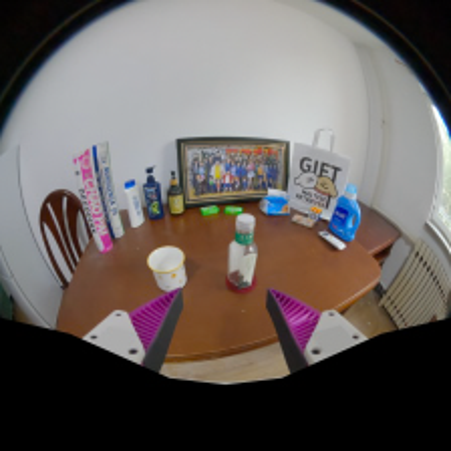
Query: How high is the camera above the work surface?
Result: 38.3cm
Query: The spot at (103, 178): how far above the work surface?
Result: 25.7cm
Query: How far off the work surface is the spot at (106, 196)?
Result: 18.8cm
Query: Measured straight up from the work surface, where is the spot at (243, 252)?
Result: 14.6cm
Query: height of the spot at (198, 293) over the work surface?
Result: 0.0cm
